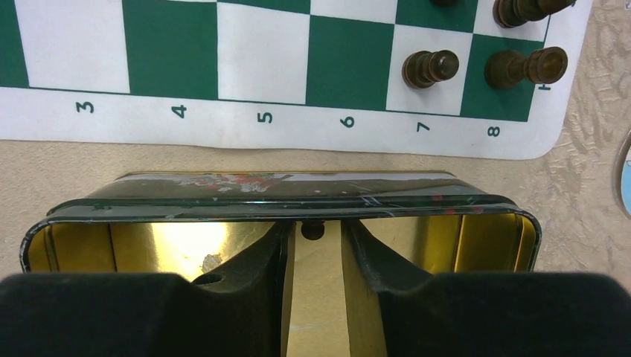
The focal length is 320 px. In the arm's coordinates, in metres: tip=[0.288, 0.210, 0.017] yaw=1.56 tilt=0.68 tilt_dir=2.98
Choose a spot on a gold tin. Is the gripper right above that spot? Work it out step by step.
Gold tin: at (298, 198)
Where the gripper would land: (318, 216)
Offset right in the picture ≈ -0.011 m
Offset up in the picture ≈ 0.019 m
Picture right, in the arm's axes = (cos(yaw), sin(yaw)) = (cos(1.56), sin(1.56)) = (0.011, 1.000)
Picture up, in the arm's axes = (-sin(yaw), cos(yaw)) = (-1.000, 0.011)
Move = offset right * picture right + offset up * picture up = -0.011 * (0.011, 1.000) + 0.019 * (-1.000, 0.011) = (-0.019, -0.011) m
Target = tip + move = (0.288, 0.210) + (-0.019, -0.011) = (0.269, 0.199) m
Length of the move = sqrt((-0.019)^2 + (-0.011)^2) = 0.022 m
Lined up (within 0.02 m)? 0.022 >= 0.02, so no
